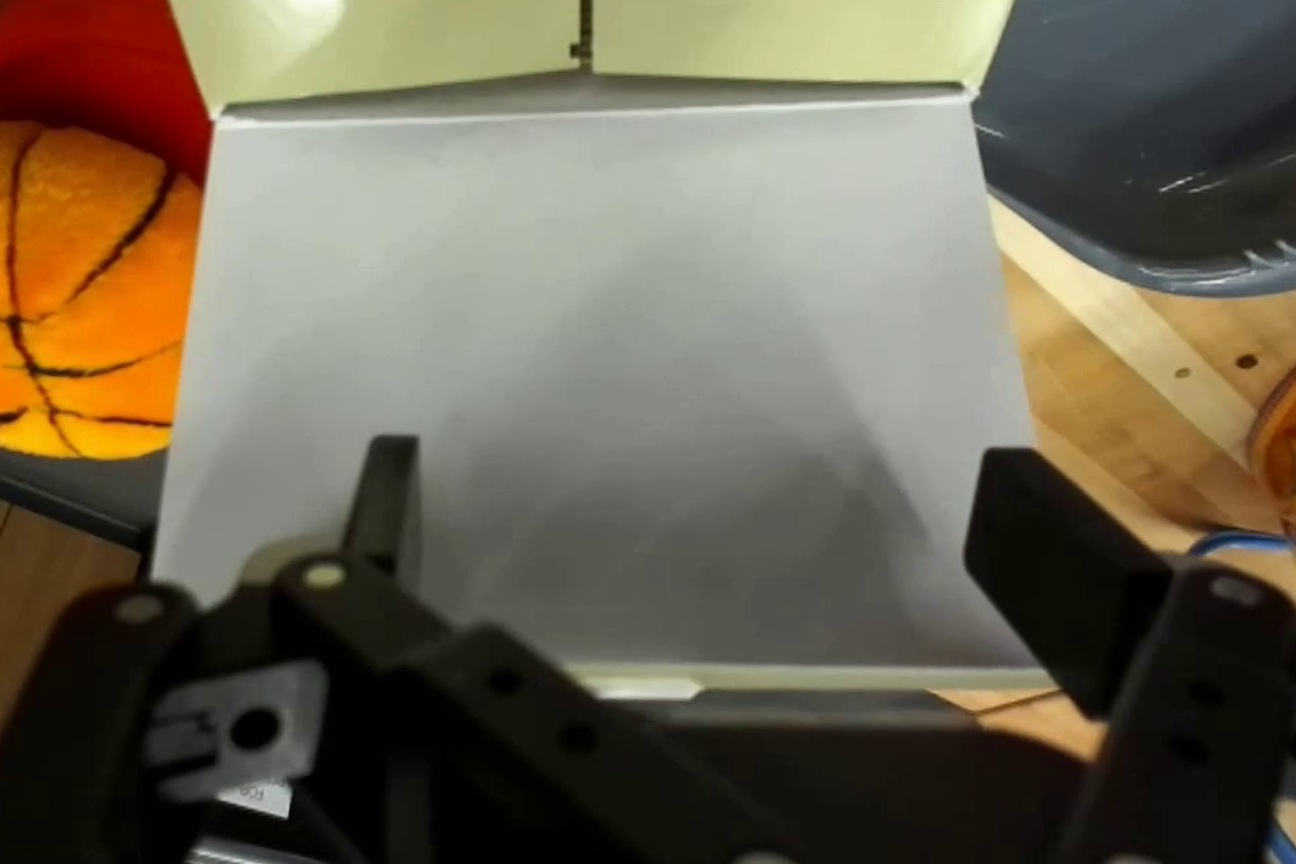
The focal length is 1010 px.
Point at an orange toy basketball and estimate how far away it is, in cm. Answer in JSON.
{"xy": [37, 221], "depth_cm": 35.0}
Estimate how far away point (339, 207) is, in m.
0.197
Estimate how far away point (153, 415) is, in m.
0.393
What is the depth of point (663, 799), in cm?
7.5
